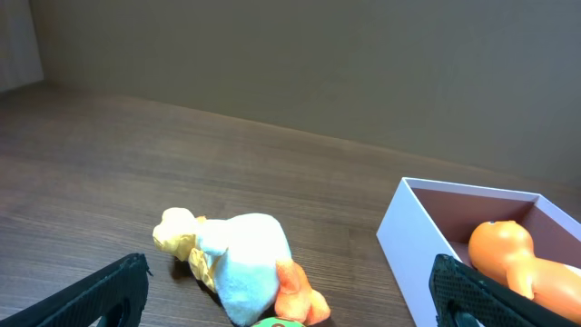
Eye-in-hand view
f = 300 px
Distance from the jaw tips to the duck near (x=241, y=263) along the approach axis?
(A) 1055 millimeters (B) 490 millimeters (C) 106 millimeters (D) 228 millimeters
(C) 106 millimeters
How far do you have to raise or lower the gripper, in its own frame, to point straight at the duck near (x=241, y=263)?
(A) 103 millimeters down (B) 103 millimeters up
(A) 103 millimeters down
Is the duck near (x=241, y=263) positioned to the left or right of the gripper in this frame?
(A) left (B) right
(A) left
